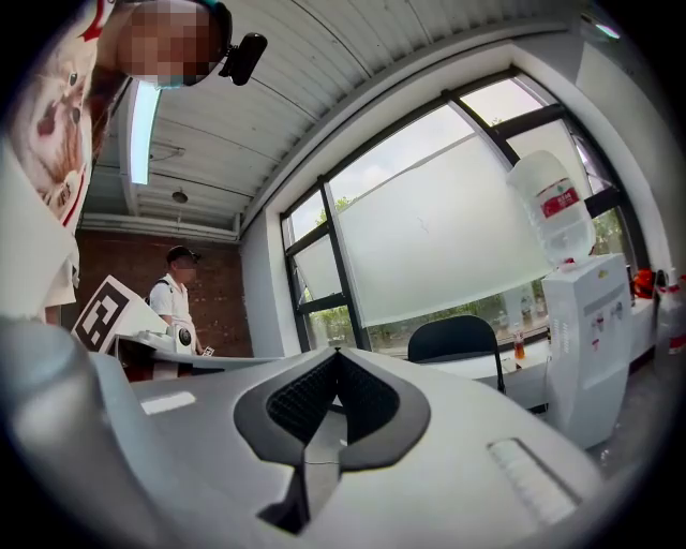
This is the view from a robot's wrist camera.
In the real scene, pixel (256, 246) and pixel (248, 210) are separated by sixty-three centimetres, point to point.
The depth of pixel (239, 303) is two hundred forty-two centimetres.
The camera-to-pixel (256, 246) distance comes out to two hundred twenty-two centimetres.
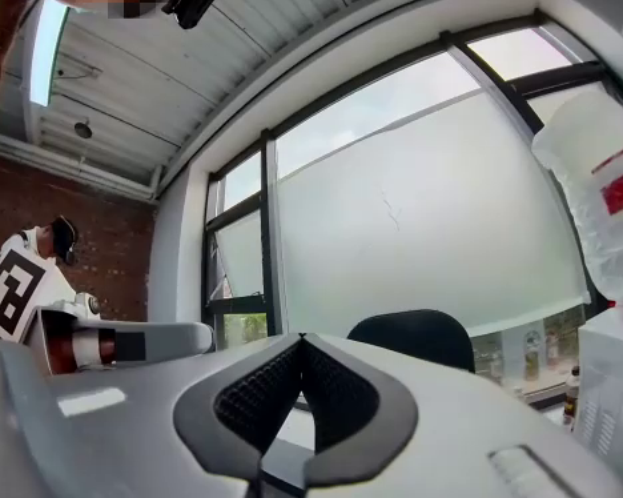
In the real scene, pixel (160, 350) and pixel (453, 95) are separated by one hundred fifty centimetres, point to point.
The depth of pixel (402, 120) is ninety-nine centimetres.
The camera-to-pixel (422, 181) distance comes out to ninety-one centimetres.
